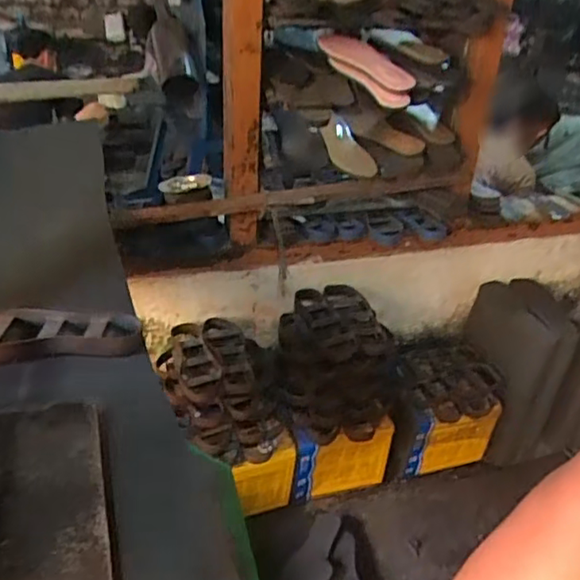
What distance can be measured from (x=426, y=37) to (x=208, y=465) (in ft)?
3.290

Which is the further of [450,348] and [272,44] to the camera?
[450,348]

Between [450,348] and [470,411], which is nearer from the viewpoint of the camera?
[470,411]

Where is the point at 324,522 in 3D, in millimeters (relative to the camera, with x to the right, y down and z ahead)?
(86, 575, 1504)

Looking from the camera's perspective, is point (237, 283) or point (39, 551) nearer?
point (39, 551)

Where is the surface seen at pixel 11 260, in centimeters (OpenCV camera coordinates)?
(-66.4, -7.1, 144.8)

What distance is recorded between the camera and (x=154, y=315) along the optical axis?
53.84 inches

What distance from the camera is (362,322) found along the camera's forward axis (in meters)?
1.410

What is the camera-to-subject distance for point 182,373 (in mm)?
1294

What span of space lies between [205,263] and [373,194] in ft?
1.362

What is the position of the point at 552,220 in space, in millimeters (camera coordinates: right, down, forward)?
(706, -187, 1632)

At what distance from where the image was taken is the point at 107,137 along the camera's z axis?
251.6cm

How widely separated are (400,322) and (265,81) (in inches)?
28.65

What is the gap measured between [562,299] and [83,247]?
4.476 feet

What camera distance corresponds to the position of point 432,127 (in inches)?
58.06

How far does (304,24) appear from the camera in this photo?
1.289 m

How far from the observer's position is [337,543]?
1424 mm

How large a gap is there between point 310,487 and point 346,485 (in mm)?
107

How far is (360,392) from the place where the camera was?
1.439 m

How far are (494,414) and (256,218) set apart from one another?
829mm

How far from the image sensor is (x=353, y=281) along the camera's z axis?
151.9 centimetres

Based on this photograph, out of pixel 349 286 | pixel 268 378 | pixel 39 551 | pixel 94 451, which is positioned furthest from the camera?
pixel 349 286

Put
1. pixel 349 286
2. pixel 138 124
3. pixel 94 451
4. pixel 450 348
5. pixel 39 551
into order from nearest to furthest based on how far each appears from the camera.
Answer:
pixel 39 551 → pixel 94 451 → pixel 349 286 → pixel 450 348 → pixel 138 124
